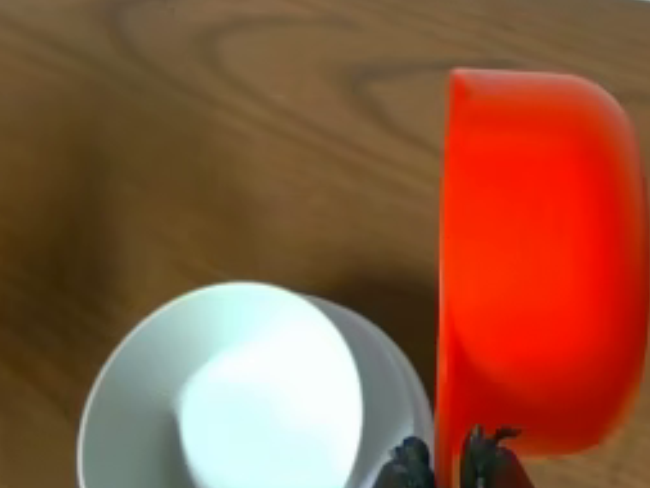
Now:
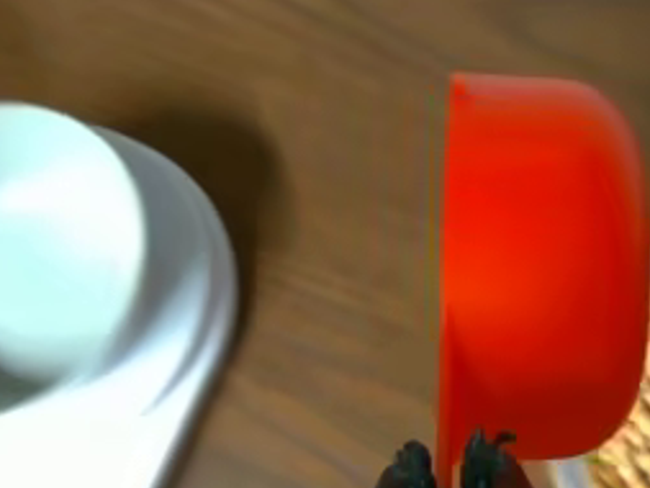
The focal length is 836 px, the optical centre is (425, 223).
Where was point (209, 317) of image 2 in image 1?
hidden
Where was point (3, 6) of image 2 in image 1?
[226, 182]
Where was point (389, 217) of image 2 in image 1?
hidden
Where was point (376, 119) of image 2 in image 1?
hidden
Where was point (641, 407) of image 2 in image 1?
out of view
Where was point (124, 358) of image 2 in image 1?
out of view
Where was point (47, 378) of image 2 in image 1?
out of view
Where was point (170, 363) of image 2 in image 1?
out of view
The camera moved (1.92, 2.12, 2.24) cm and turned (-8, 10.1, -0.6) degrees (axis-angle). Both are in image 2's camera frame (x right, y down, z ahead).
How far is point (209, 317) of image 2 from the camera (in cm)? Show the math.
In image 1: hidden, so can't triangulate
Depth ~ 34.7 cm
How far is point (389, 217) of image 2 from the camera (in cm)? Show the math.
In image 1: hidden, so can't triangulate
Depth ~ 39.2 cm
